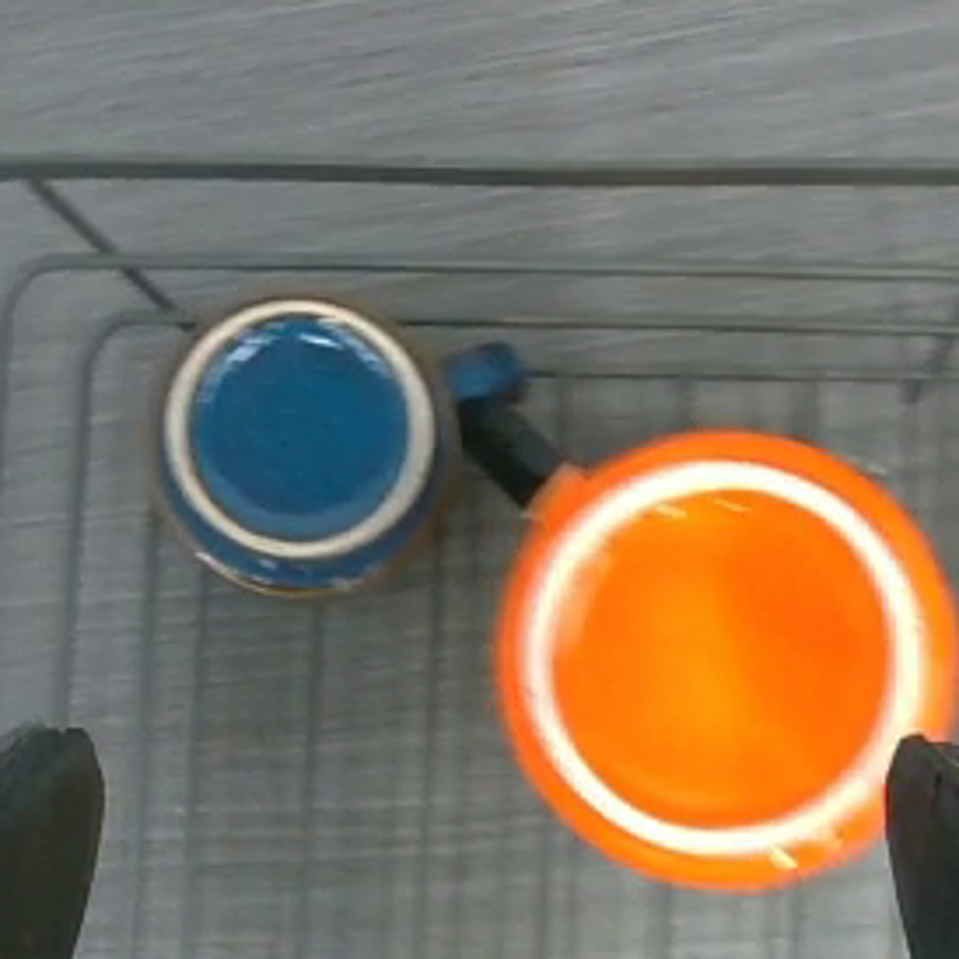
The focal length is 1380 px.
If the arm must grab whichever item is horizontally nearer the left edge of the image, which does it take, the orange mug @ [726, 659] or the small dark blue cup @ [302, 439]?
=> The small dark blue cup
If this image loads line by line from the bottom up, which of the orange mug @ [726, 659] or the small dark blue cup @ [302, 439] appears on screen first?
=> The orange mug
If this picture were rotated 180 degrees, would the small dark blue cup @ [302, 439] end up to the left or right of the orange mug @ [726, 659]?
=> Right
